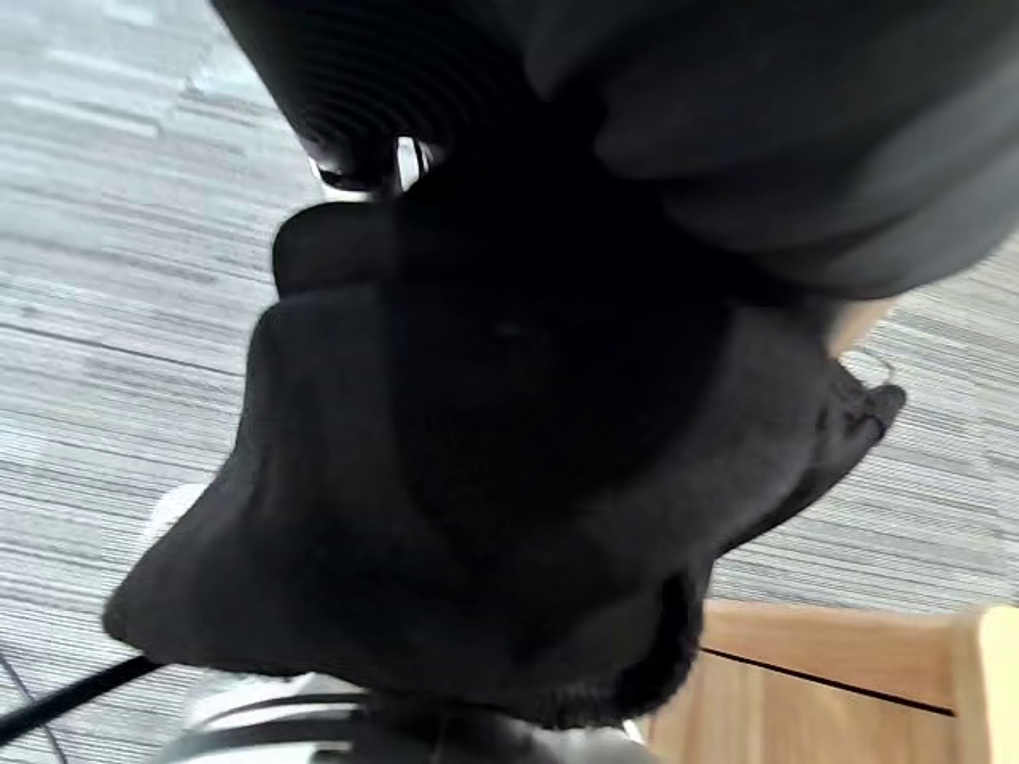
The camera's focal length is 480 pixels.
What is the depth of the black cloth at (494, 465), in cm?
6.9
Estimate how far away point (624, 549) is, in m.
0.07
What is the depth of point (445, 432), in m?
0.07
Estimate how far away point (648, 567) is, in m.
0.07
